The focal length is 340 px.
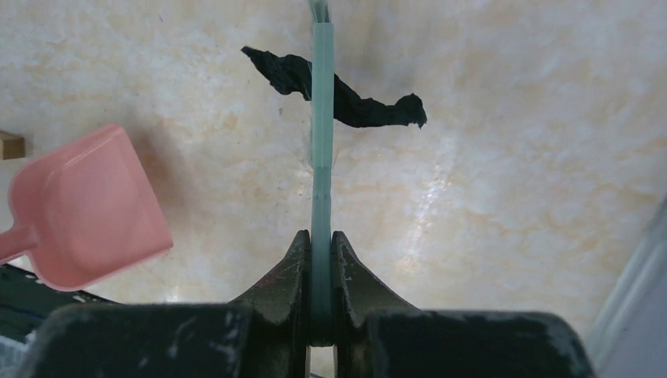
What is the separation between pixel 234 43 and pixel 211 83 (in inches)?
1.87

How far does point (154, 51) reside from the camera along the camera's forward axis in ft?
1.18

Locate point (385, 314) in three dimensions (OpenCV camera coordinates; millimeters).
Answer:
(5, 13, 35)

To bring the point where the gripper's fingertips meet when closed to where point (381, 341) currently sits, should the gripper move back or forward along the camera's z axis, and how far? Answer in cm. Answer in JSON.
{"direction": "back", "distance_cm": 11.6}

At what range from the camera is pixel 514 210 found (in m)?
0.34

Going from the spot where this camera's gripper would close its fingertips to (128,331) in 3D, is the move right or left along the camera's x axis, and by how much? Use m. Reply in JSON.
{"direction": "left", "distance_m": 0.016}

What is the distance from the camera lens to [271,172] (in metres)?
0.37

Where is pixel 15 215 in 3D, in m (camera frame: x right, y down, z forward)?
(-0.311, 0.023, 0.328)

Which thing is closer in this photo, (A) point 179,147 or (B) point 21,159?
(A) point 179,147

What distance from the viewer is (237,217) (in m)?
0.39

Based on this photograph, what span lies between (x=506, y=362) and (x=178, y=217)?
1.382 ft

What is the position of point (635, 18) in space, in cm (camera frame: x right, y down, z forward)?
(25.5, -14.6, 28.4)

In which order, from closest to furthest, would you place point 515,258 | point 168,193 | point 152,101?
point 515,258 < point 152,101 < point 168,193

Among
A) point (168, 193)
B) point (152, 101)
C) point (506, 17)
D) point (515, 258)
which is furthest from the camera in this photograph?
point (168, 193)

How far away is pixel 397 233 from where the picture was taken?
0.36 meters

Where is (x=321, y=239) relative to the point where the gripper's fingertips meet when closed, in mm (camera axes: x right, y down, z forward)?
(-1, -3, -22)

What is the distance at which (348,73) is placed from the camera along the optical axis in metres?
0.33

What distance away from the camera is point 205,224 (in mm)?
399

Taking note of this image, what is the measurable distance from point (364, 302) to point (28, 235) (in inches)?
15.72

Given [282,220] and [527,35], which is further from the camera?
[282,220]

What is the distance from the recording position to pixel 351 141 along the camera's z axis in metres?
0.35

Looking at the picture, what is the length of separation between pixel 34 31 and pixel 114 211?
0.726 feet

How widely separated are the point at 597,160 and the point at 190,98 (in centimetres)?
41.0

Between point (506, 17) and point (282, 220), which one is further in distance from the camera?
point (282, 220)

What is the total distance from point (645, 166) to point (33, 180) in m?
0.60

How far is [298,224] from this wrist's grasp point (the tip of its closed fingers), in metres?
0.23

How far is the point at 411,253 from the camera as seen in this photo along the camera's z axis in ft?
1.20
